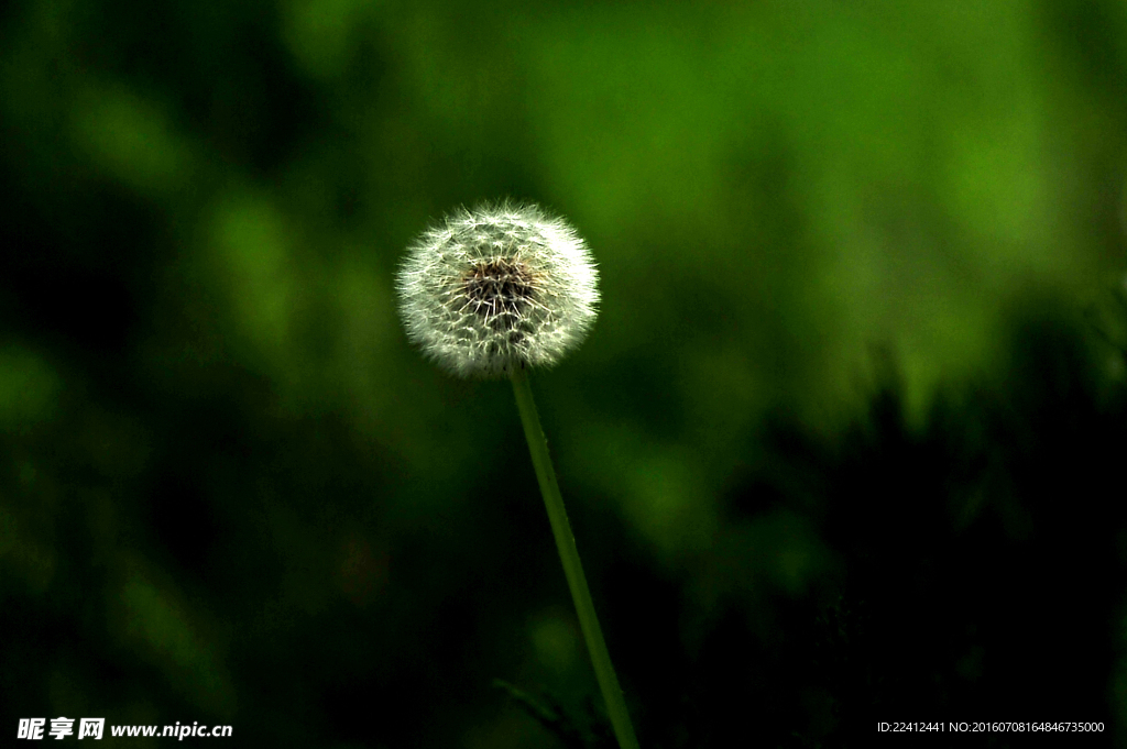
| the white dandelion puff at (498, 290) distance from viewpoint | 11.2 inches |
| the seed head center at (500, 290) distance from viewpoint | 11.2 inches |
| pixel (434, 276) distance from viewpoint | 11.6 inches |
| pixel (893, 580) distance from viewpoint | 12.2 inches |
